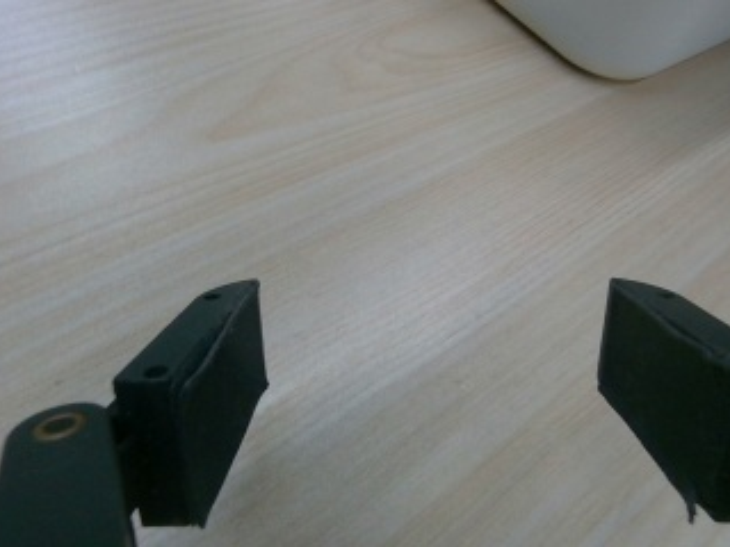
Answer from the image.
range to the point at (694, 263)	16.9cm
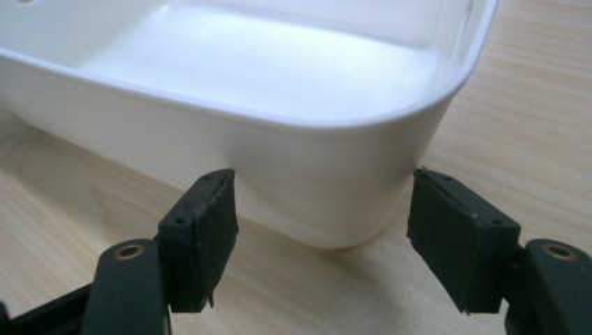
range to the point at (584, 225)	14.4cm
